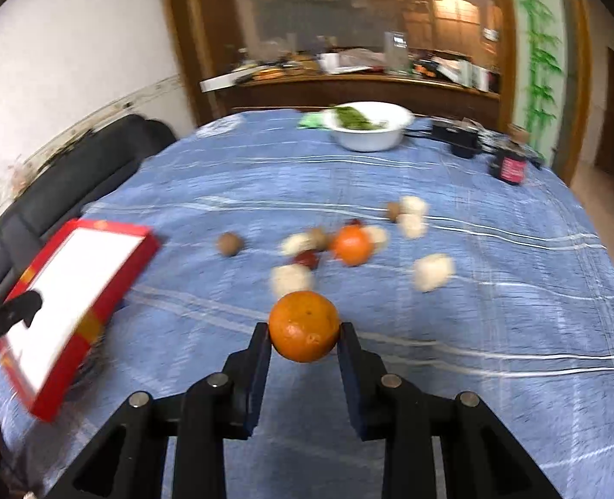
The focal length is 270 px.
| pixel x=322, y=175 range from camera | 14 inches |
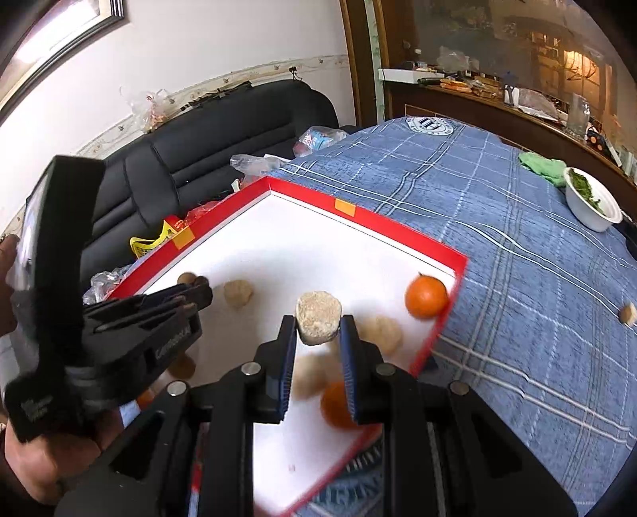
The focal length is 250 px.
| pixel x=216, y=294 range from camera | 8 inches |
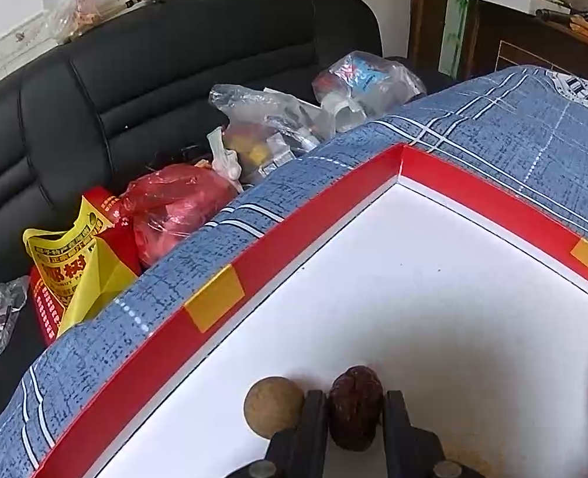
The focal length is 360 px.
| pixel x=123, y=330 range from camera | 6 inches |
